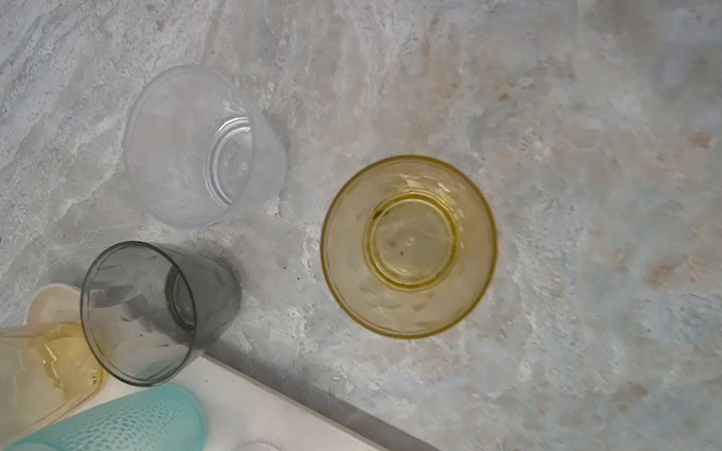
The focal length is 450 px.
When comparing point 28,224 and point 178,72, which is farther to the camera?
point 28,224

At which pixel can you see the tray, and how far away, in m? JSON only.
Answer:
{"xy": [344, 435], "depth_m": 0.272}

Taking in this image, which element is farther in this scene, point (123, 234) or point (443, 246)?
point (123, 234)

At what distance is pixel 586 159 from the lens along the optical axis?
26.9cm

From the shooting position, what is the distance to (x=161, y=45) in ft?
1.020

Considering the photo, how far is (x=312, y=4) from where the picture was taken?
29.4cm

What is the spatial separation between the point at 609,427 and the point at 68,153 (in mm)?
397

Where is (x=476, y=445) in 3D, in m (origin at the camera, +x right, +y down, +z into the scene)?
(0.068, 0.125, 0.274)

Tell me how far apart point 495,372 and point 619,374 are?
0.203ft

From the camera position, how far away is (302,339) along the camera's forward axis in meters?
0.292

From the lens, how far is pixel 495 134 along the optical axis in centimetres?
27.6

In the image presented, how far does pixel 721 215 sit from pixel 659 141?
46 millimetres

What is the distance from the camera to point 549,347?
0.882 ft

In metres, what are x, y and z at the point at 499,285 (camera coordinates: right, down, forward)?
(0.077, 0.034, 0.274)

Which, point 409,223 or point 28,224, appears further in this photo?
point 28,224

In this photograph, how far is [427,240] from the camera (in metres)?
0.278

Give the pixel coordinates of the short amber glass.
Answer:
[408,244]

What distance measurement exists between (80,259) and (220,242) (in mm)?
121

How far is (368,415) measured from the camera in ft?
0.934
